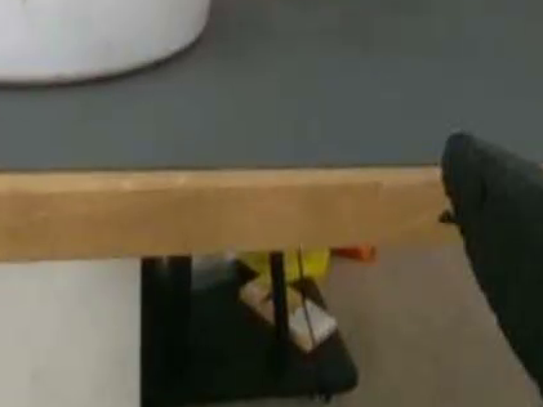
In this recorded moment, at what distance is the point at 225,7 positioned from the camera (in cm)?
41.4

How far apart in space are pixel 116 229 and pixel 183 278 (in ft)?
3.588

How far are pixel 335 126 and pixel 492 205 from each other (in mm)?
169

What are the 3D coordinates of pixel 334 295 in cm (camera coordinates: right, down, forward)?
(15.4, 17.4, 169.2)

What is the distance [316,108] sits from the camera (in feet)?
0.993

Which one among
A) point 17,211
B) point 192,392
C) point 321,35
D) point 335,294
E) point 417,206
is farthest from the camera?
point 335,294

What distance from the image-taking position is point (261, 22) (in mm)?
396

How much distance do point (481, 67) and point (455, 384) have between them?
1.233 meters

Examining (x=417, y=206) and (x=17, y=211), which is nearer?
(x=17, y=211)

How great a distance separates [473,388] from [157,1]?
1.356m

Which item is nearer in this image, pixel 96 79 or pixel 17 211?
pixel 17 211

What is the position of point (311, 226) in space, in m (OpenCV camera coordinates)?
(0.015, 0.006, 0.265)

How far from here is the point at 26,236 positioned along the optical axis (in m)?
0.233

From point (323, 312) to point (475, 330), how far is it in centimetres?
44.2

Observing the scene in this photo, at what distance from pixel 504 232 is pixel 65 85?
0.227m

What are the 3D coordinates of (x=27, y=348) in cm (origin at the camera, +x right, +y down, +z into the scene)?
(-41.7, 18.8, 103.7)

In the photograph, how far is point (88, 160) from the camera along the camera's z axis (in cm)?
24.5

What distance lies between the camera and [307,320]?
4.642ft

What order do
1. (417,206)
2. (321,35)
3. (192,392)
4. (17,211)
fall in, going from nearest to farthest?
(17,211) < (417,206) < (321,35) < (192,392)

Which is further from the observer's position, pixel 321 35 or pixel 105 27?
pixel 321 35

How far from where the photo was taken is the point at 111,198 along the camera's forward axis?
0.775 feet

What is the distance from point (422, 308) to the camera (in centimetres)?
171.3

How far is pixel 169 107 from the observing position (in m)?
0.287
